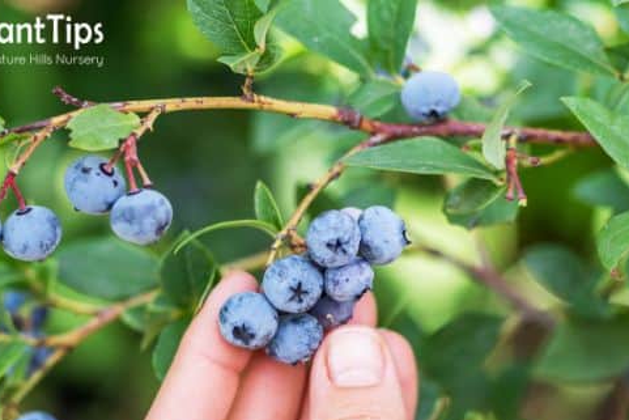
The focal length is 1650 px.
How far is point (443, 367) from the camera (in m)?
0.498
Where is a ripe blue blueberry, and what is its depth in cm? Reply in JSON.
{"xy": [141, 216], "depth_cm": 37.2}
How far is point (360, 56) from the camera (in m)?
0.440
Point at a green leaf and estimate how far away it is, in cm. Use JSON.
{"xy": [420, 158], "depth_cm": 38.4}
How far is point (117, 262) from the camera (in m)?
0.479
